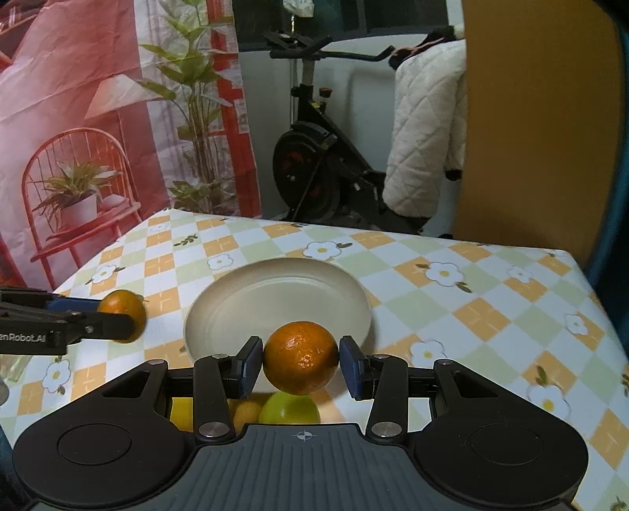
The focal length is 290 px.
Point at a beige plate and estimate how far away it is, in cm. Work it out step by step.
Position in the image: (258, 297)
Opposite edges: (188, 313), (367, 297)
Size in the image = √((367 - 188)² + (313 - 297)²) = 180 px
Physical size ≈ 20.0 cm
Depth = focal length × physical size / size in the image = 290 × 20.0 / 180 = 32.2 cm
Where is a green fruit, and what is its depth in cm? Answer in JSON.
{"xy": [282, 408], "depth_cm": 19.5}
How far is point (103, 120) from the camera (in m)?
0.70
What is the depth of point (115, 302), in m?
0.19
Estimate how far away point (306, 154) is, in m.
1.24
